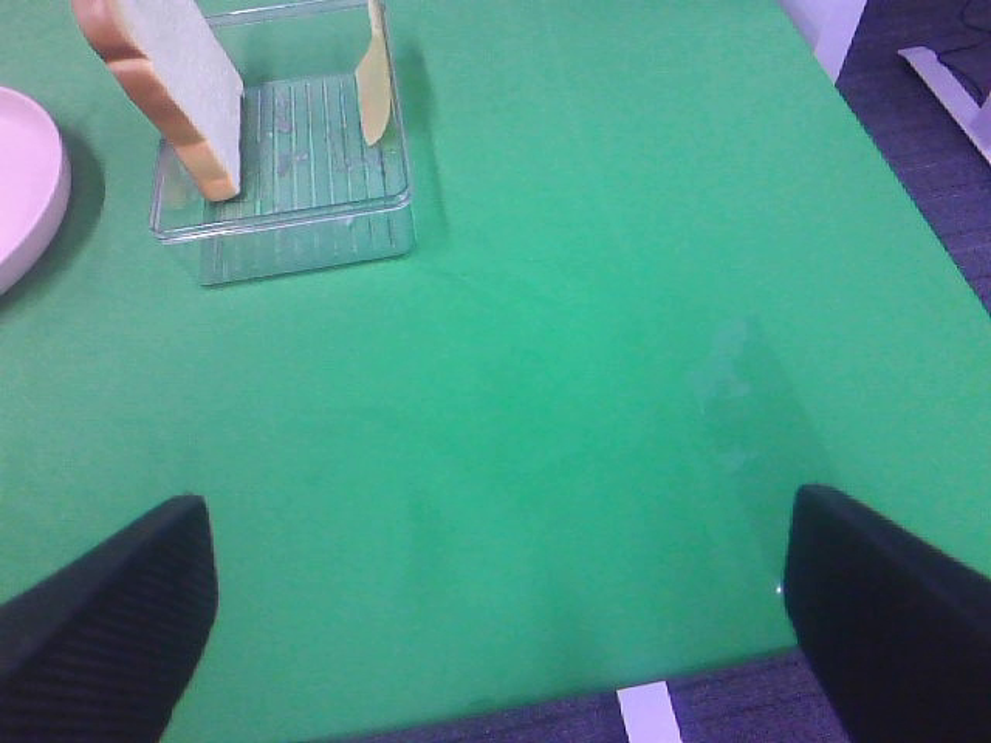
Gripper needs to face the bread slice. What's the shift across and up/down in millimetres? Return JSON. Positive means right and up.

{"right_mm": -163, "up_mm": 72}

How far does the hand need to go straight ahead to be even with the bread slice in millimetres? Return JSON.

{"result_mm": 325}

